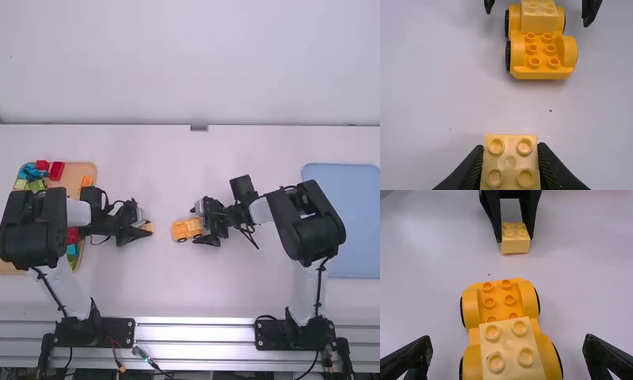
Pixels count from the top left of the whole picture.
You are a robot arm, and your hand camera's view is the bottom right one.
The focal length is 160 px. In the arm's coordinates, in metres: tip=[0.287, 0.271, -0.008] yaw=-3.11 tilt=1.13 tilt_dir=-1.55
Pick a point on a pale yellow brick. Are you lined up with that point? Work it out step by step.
Pale yellow brick: at (512, 348)
Spot straight below the gripper: (508, 343)
Gap right in the picture ≈ 0.003 m
Gap up in the picture ≈ -0.005 m
Picture right, in the arm's axes = (cos(yaw), sin(yaw)) = (cos(-3.11), sin(-3.11)) = (-1.000, -0.032)
Picture up, in the arm's axes = (-sin(yaw), cos(yaw)) = (0.032, -1.000)
Move = gap right * picture right + gap up * picture up = 0.003 * (-1.000, -0.032) + (-0.005) * (0.032, -1.000) = (-0.003, 0.005) m
Target = tip + move = (0.287, 0.271) + (-0.003, 0.005) = (0.284, 0.276) m
Length of the move = sqrt((-0.003)^2 + 0.005^2) = 0.006 m
Lined up (within 0.02 m)? 0.006 < 0.02, so yes
